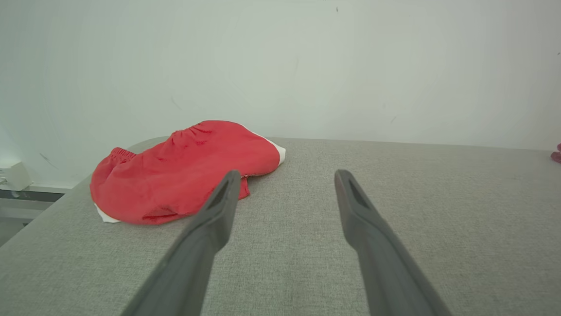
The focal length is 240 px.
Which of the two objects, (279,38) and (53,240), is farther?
(279,38)

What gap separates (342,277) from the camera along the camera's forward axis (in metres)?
0.204

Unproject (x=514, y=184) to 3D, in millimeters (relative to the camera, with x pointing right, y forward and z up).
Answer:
(351, 329, -39)

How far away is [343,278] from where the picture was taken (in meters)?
0.204

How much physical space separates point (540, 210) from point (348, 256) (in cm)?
28.1

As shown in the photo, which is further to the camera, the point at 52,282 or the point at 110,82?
the point at 110,82

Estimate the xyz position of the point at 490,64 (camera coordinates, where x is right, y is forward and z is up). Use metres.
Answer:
(0.525, 0.564, 0.236)

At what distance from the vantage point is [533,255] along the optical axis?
220mm

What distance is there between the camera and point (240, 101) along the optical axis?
633mm

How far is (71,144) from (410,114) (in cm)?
99.9

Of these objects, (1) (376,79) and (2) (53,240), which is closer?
(2) (53,240)

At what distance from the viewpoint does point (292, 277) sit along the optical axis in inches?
8.09

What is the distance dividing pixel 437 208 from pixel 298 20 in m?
0.490

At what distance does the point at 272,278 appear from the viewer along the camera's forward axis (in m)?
0.204

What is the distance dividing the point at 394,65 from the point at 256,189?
0.494 meters

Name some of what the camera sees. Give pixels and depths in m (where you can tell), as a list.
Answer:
- white wall box [7, 174]
- red garment [187, 171]: 0.302 m

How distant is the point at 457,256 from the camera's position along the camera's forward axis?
0.720ft

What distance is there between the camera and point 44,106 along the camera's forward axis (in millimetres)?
662
